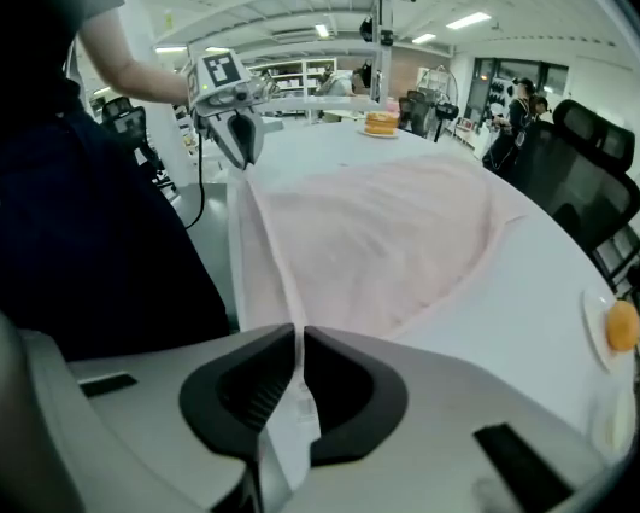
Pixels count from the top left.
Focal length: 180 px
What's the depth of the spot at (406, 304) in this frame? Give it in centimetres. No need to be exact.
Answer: 17 centimetres
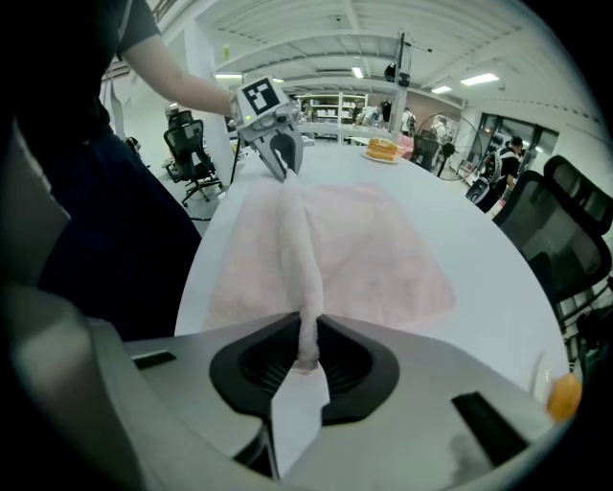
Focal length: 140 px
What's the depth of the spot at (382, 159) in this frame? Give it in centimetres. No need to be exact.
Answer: 45 centimetres
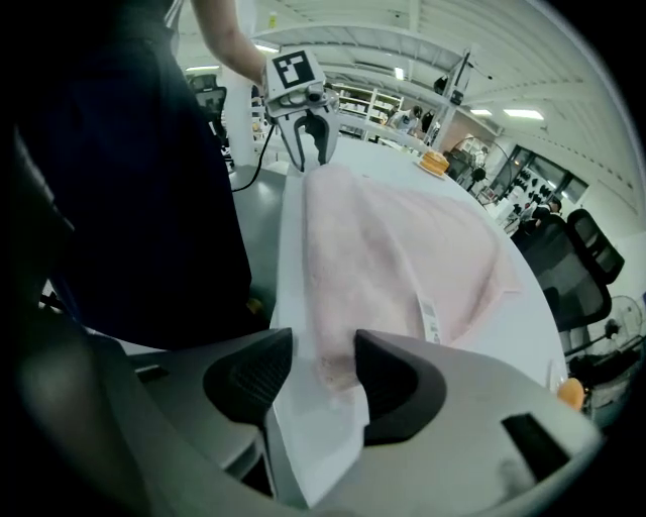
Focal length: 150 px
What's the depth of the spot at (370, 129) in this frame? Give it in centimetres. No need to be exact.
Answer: 111 centimetres
